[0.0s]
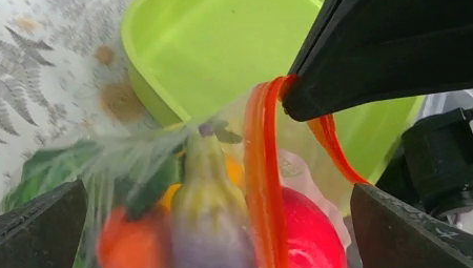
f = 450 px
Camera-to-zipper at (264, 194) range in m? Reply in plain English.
Looks like 0.17 m.
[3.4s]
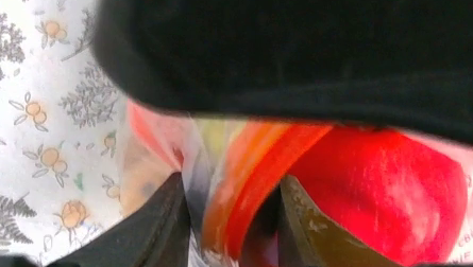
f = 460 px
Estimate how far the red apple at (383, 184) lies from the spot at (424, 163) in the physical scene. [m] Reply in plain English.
It comes to 0.02 m.
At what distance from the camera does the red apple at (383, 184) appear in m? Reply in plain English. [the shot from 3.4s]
It's roughly 0.16 m from the lens.
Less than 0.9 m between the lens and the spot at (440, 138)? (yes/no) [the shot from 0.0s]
Yes
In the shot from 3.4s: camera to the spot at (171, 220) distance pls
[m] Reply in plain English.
Somewhere near 0.10 m.
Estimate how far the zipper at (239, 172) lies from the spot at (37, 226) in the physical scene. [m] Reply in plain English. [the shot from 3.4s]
roughly 0.25 m
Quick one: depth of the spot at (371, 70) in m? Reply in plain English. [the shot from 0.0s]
I'd estimate 0.16 m.
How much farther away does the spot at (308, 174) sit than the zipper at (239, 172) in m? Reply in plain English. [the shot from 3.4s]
The gap is 0.03 m.
